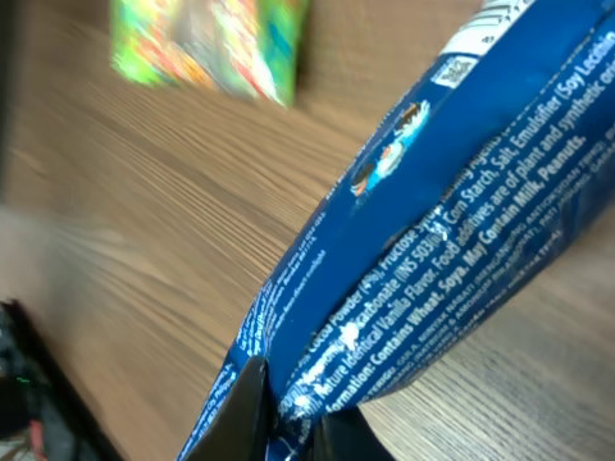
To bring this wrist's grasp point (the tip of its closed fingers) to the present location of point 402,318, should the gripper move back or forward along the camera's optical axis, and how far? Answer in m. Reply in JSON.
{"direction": "back", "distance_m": 0.027}

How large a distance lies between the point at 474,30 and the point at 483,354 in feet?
0.509

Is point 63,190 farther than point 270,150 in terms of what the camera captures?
Yes

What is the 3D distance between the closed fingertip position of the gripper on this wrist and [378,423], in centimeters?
14.9

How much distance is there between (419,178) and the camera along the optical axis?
67 mm

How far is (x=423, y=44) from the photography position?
195 millimetres

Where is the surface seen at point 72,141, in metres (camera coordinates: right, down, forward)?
(-0.238, -0.090, 0.407)

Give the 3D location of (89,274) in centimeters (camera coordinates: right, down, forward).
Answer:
(-21.8, 4.4, 40.5)

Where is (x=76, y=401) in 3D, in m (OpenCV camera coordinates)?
(-0.247, 0.183, 0.431)

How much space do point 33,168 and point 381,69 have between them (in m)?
0.444

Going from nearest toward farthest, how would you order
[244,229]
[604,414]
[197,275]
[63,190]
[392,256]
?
1. [392,256]
2. [604,414]
3. [244,229]
4. [197,275]
5. [63,190]

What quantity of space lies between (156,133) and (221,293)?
0.453 feet

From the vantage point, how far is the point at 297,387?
71 mm

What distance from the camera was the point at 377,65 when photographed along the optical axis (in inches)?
8.22

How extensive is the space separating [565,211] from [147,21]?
30.2 cm

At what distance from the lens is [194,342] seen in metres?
0.311

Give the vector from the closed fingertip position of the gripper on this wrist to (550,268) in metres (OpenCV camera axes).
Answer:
(0.102, -0.019, 0.076)

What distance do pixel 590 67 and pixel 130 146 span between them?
347mm

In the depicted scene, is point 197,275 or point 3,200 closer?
point 197,275

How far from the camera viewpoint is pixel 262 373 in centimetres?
8.0

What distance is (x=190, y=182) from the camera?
30.1cm

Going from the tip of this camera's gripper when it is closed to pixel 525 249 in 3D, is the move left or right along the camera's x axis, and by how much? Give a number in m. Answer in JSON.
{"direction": "right", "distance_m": 0.040}

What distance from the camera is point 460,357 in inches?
7.64

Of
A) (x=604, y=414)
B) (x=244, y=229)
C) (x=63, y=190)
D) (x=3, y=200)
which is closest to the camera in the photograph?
(x=604, y=414)

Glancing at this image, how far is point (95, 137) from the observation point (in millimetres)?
381

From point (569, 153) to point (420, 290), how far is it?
0.030 m

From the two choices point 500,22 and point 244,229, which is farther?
point 244,229
